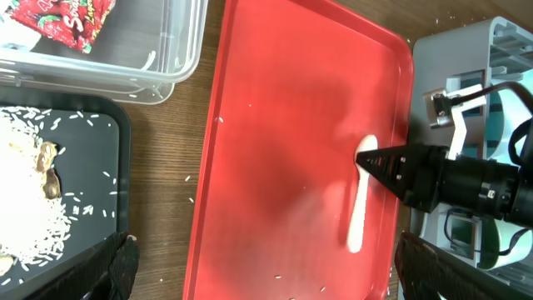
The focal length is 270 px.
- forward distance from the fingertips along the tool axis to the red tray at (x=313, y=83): 10.6 inches.
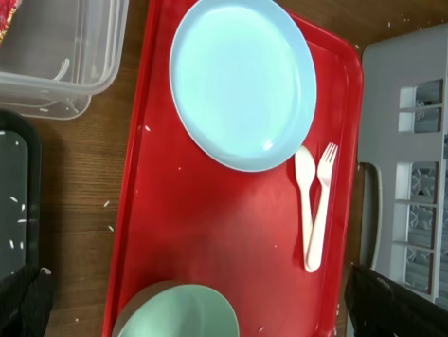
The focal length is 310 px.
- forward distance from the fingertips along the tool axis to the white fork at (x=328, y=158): 11.3 inches.
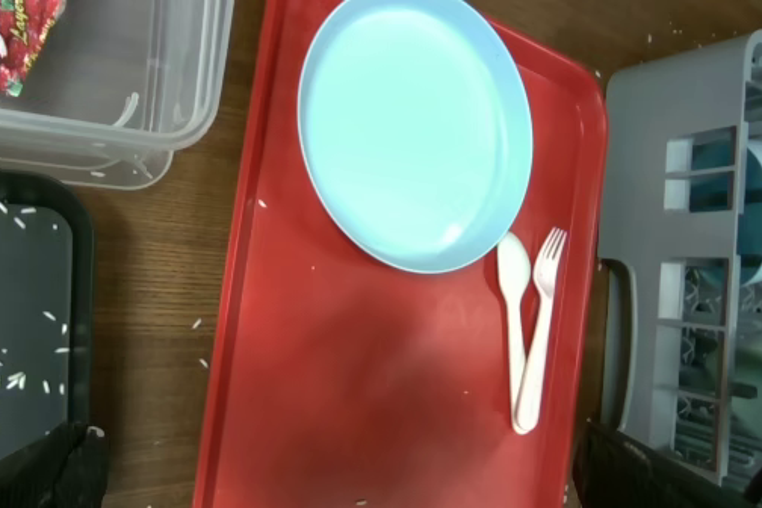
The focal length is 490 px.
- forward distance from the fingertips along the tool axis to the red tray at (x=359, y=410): 7.0 inches.
